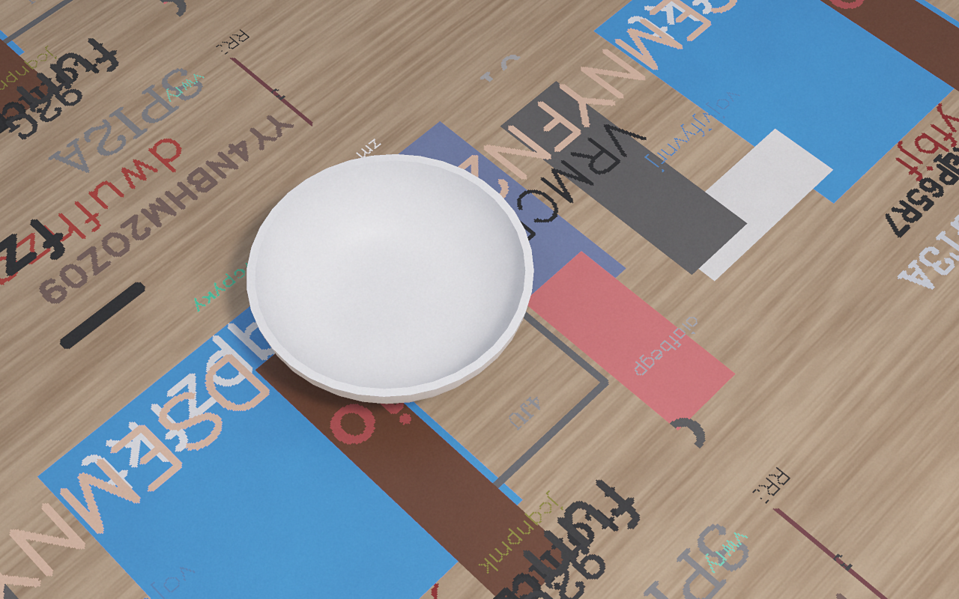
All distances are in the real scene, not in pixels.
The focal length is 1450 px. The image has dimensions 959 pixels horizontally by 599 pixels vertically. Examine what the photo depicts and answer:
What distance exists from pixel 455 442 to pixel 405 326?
0.163 feet

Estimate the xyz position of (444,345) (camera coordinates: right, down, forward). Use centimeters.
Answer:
(-1.3, 1.7, 53.2)

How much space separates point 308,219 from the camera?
0.544 m

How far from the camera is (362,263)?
0.551 m

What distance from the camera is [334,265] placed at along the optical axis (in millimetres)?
549

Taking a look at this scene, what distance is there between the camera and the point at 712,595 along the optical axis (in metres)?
0.487

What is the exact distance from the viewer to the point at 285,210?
53.3 cm

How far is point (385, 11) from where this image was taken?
2.043ft

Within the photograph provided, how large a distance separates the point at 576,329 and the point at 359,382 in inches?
3.32

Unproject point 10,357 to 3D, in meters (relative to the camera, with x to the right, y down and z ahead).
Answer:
(-0.173, 0.021, 0.534)

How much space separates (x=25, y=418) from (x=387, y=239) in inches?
5.83

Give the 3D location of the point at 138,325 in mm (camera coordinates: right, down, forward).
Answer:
(-128, 10, 542)

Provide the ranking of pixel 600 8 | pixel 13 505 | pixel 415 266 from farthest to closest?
pixel 600 8 → pixel 415 266 → pixel 13 505

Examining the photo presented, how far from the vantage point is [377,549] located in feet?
1.625

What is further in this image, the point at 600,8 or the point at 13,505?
the point at 600,8

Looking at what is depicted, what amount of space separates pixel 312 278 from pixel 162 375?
0.066 meters

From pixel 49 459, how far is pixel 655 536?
0.704ft

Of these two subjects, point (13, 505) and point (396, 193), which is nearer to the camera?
point (13, 505)

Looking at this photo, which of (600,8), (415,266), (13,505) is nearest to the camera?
(13,505)

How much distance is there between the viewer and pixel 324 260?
0.548 meters

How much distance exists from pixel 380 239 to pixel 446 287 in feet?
0.108

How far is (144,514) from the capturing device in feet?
1.647
